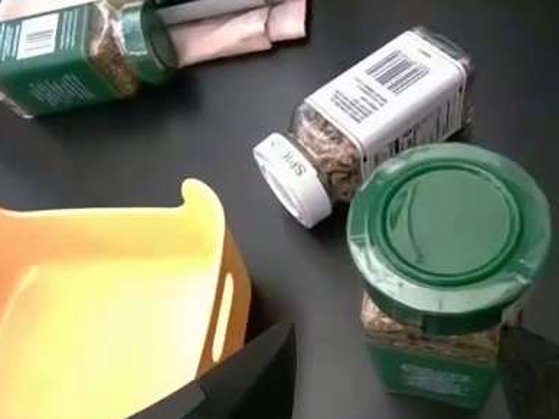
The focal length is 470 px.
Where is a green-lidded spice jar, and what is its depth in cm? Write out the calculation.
Position in the image: (448, 216)
Edge pixels: (350, 251), (529, 289)
Apparent size = √((529 - 350)² + (289 - 251)²) = 183 px
True size ≈ 3.9 cm
Distance from the camera = focal length × true size / apparent size = 470 × 3.9 / 183 = 10.0 cm
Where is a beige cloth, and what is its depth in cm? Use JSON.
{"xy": [241, 33], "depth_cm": 29.8}
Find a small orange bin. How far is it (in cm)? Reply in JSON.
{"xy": [81, 310], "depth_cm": 23.0}
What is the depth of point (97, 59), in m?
0.268
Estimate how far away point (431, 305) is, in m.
0.097
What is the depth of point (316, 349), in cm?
20.7
